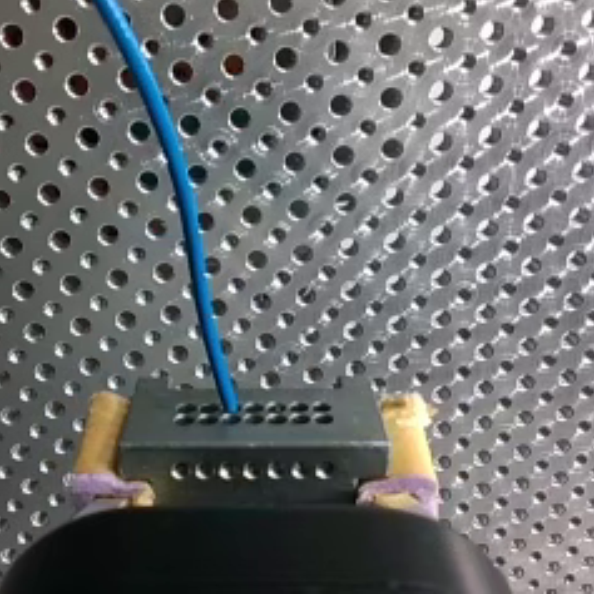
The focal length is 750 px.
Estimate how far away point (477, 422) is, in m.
0.356
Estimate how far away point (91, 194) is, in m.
0.304
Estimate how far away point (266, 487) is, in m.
0.100
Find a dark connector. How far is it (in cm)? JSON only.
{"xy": [251, 432], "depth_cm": 10.0}
